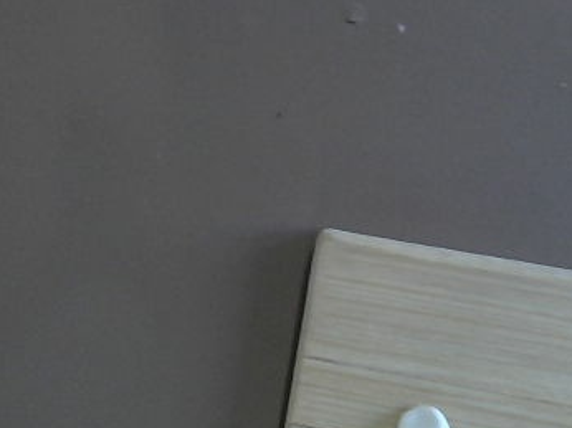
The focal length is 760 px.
- What's the camera's distance to point (28,270)?
- Roughly 268 mm.
- how far away is point (448,220) from the camera in this shot
- Roughly 256 mm.
- distance from camera to point (207,171)?
- Roughly 262 mm.
- From this vantage point, how far off is point (100,133)?
- Roughly 264 mm.
- Quick one: depth of point (276,109)?
- Roughly 259 mm.
- What is the distance between the camera and point (384,258)?
- Roughly 241 mm.
- What distance is point (205,128) from the camera at?
- Roughly 261 mm.
